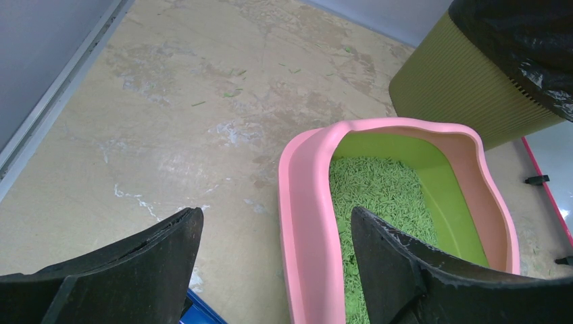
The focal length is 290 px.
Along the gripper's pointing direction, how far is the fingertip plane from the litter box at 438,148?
20.7 centimetres
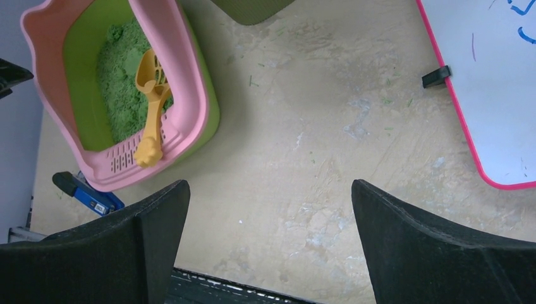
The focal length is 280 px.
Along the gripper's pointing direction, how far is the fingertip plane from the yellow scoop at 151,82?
27.0 centimetres
